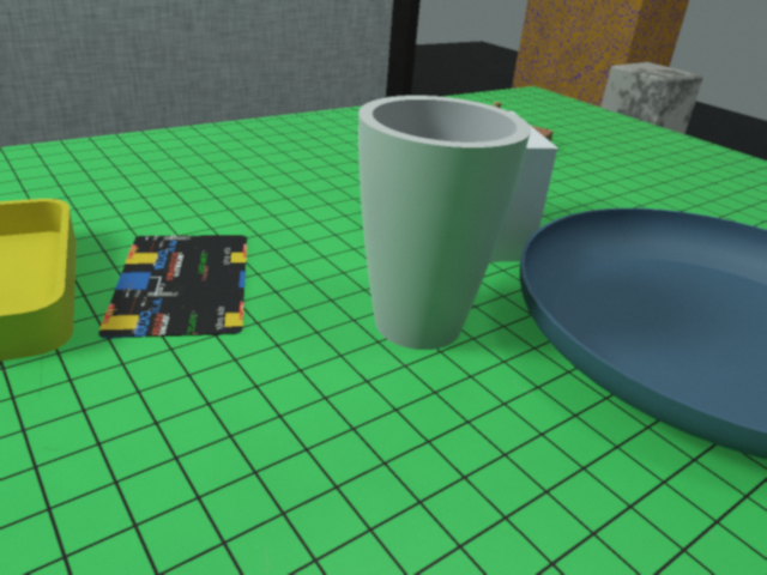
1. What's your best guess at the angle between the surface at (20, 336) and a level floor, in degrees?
~90°
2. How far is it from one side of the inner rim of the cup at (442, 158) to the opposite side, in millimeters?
~51 millimeters
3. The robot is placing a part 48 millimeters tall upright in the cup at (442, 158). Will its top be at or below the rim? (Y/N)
Y
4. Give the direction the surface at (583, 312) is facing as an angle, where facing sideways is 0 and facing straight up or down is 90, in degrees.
~90°
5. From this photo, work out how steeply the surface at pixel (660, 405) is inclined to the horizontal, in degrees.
~82°
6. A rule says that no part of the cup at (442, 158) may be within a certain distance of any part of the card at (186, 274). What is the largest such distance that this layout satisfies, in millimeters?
~53 millimeters
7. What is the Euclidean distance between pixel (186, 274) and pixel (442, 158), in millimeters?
~142 millimeters
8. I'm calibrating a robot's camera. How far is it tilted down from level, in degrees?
~31°
